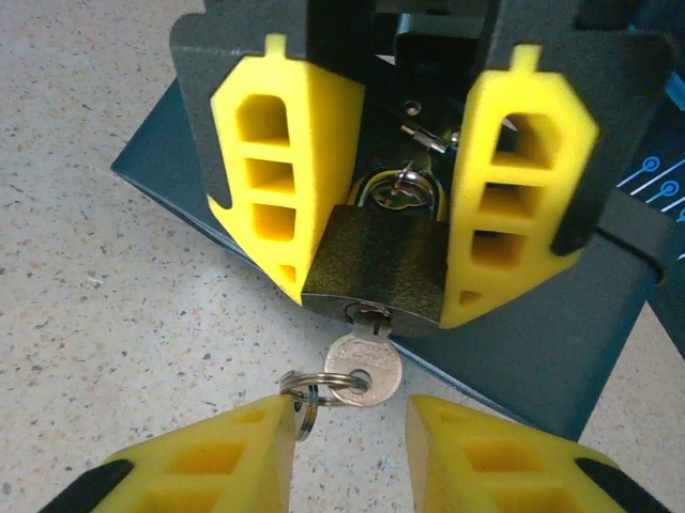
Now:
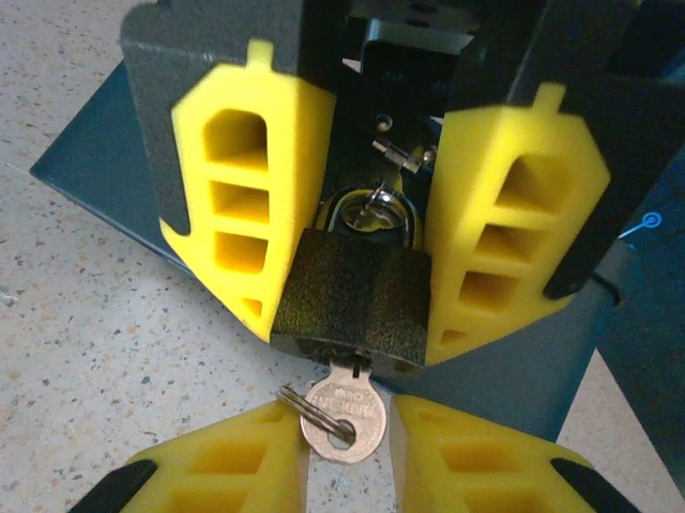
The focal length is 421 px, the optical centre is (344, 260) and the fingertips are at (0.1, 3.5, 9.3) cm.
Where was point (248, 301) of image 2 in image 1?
[284, 267]
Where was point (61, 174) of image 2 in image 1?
[134, 169]
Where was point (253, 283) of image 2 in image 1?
[286, 250]
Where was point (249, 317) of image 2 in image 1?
[286, 282]
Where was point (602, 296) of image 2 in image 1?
[643, 271]
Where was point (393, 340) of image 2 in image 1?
[410, 298]
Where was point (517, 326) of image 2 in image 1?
[530, 285]
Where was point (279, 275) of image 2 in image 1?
[308, 241]
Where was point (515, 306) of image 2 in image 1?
[525, 264]
